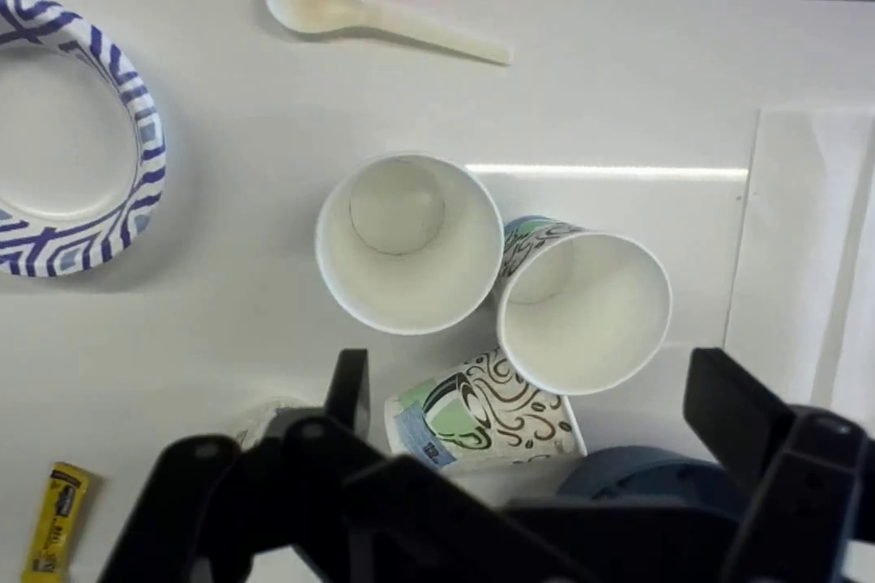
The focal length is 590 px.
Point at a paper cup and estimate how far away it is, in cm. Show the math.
Position in the image: (475, 422)
Endpoints: (386, 422), (567, 399)
Apparent span = √((567 - 386)² + (422 - 399)²) = 182 px
Physical span ≈ 11.6 cm
Distance from the camera = focal length · physical span / apparent span = 590 · 11.6 / 182 = 37.6 cm
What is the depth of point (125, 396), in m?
0.410
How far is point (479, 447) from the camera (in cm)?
37.1
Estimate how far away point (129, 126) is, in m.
0.350
